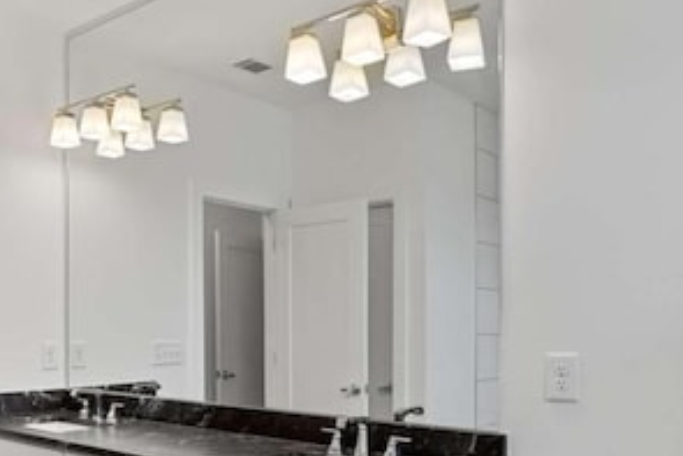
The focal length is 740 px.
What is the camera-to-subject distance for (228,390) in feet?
9.12

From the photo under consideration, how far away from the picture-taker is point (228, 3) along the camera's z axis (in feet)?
9.69

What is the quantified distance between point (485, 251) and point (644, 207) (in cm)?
42

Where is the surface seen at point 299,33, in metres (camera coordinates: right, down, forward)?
(-0.15, -0.63, 2.56)

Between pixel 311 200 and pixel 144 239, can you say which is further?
pixel 144 239

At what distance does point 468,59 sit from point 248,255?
3.52 feet

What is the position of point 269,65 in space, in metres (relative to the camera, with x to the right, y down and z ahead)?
(-0.28, -0.59, 2.82)

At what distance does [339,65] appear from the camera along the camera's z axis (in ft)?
8.18

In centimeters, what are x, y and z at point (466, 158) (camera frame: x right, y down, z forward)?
(35, -19, 228)

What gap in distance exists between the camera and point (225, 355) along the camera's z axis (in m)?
2.81

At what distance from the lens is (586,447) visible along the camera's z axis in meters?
1.96

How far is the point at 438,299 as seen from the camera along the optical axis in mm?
2304

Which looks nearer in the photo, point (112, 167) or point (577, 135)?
point (577, 135)

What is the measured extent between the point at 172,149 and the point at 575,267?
1.80 m

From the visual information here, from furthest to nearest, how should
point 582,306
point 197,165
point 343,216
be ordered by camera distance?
point 197,165 → point 343,216 → point 582,306

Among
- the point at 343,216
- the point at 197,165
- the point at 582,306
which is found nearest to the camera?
the point at 582,306

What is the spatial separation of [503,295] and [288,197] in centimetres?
92

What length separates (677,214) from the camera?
6.33 feet

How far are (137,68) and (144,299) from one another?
101 cm

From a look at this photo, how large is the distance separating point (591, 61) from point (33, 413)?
2577mm

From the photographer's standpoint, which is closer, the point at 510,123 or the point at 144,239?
the point at 510,123

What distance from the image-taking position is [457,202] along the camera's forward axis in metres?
2.30

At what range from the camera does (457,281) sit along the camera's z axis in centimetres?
225
